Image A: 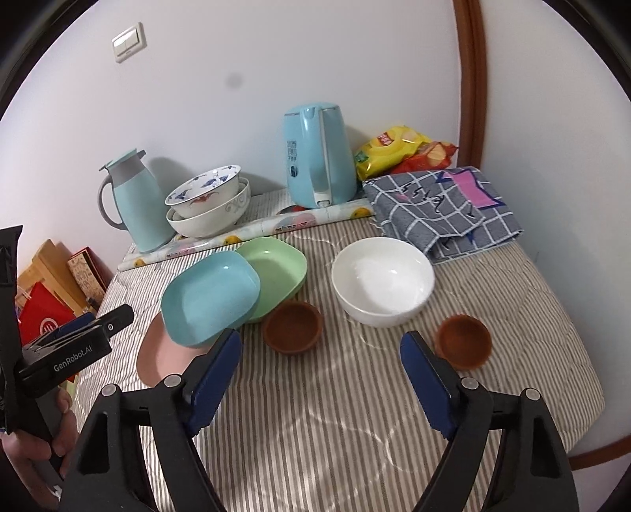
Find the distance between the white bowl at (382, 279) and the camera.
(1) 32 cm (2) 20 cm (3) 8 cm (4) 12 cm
1
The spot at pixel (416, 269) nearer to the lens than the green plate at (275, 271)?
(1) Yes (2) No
1
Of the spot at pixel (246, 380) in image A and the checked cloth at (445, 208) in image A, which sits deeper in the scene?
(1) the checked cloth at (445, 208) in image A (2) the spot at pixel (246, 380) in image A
1
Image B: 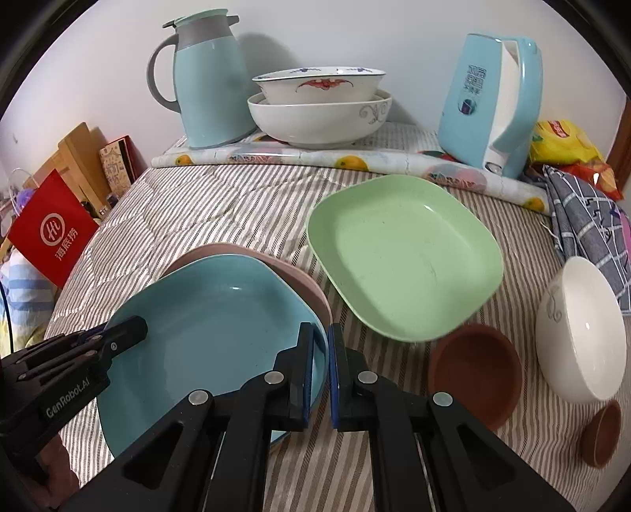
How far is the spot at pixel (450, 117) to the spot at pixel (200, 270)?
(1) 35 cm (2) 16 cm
1
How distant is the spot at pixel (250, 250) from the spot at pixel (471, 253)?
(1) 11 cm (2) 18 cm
2
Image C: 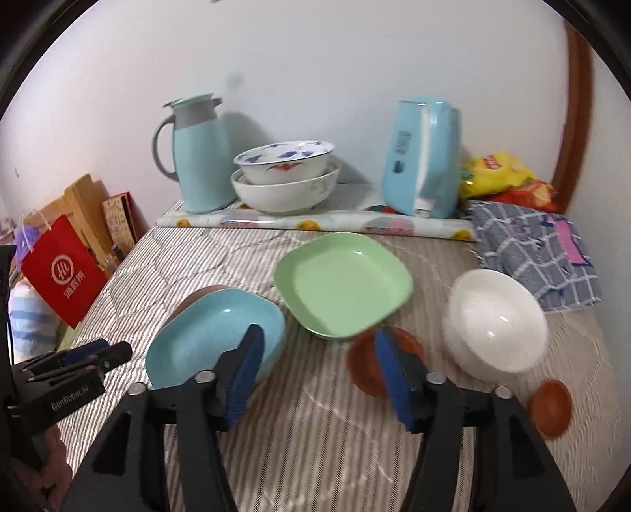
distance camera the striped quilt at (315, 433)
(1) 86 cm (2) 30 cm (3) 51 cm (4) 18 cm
4
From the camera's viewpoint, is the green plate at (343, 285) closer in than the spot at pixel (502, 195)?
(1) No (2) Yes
2
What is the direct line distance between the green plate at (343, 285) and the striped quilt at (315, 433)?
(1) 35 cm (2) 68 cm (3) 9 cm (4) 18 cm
4
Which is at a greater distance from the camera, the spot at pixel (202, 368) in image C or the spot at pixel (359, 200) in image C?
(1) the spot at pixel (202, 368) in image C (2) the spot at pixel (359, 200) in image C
2
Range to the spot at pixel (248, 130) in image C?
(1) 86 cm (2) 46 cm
2
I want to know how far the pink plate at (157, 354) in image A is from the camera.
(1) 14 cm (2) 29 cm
2
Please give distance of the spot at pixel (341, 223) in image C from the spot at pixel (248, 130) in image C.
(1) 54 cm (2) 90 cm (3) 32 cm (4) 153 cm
3
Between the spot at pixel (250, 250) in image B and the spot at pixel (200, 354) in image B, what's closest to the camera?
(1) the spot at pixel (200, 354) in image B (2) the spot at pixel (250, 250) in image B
1
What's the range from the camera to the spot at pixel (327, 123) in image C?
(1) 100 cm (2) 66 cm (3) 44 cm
3
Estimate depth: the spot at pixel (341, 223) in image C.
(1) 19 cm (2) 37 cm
2
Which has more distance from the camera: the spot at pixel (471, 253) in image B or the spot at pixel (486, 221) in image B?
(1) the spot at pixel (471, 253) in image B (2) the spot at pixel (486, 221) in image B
2
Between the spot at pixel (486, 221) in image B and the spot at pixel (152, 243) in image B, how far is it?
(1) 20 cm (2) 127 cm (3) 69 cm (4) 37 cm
4
